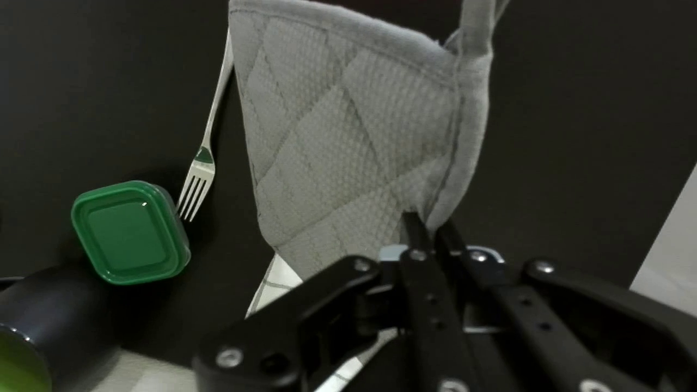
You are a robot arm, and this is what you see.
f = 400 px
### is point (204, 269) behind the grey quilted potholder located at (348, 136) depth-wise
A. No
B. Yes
B

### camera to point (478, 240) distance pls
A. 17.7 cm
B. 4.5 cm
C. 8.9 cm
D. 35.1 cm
D

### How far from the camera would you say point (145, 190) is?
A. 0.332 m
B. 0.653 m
A

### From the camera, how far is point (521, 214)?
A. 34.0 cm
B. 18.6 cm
A

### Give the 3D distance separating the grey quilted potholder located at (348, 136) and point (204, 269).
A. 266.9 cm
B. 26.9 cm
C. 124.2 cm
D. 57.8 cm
B

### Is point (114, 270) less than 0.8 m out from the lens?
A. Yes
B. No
A

